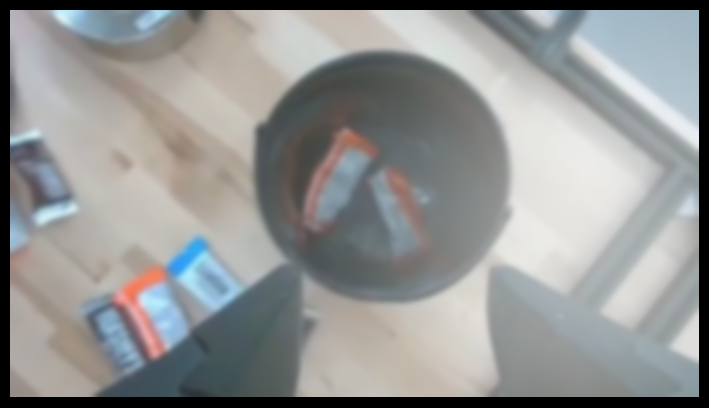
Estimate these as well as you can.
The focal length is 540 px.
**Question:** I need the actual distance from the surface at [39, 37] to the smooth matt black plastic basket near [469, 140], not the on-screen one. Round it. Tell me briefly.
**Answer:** Close to 14 in.

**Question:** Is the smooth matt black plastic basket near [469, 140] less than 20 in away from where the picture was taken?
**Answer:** Yep.

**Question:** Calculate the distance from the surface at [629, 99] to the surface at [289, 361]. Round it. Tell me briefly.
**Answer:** My estimate is 16 in.

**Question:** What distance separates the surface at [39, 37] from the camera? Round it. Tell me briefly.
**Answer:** 18 in from the camera.

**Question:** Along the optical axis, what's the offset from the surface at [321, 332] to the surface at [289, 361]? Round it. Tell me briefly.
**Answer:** Just about -13 in.

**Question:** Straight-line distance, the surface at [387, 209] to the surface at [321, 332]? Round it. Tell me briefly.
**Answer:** Around 4 in.

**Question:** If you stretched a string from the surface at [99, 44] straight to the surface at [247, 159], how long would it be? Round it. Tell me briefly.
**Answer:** The distance is about 6 in.

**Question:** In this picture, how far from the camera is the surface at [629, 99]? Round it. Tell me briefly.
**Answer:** Its depth is about 17 in.

